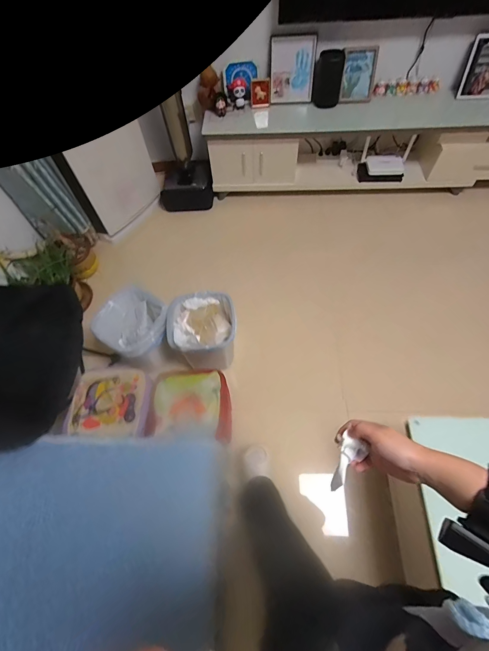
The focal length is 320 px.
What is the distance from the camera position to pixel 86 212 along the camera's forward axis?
5.076 feet

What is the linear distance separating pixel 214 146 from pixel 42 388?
4.422ft

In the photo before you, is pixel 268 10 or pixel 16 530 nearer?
pixel 16 530

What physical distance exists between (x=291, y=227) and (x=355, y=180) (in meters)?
0.413

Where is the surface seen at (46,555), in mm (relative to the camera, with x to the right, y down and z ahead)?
(-467, 542, 744)

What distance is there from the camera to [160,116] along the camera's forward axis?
58.43 inches

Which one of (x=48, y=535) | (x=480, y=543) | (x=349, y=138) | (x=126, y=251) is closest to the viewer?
(x=480, y=543)

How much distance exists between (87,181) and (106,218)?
0.212 meters

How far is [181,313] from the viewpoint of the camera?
1239mm

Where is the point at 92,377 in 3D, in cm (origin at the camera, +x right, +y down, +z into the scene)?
(-53.4, 18.2, 111.2)

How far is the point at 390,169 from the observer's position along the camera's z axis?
1.607m

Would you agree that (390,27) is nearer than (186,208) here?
Yes

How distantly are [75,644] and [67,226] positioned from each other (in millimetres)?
1520

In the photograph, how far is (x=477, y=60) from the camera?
1.263m

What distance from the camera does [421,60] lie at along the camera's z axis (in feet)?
4.349

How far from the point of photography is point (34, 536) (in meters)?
0.768

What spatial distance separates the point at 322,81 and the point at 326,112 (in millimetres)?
129

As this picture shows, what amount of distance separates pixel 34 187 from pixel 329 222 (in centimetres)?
142.6

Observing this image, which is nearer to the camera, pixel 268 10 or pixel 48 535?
pixel 48 535

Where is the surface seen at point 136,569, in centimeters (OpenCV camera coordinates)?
(-24.8, 56.0, 72.3)

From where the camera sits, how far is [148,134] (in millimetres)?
1555

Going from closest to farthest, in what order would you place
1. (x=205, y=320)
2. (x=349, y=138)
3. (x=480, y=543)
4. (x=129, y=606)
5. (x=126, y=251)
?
(x=480, y=543) < (x=129, y=606) < (x=205, y=320) < (x=349, y=138) < (x=126, y=251)

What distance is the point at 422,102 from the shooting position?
4.734 ft
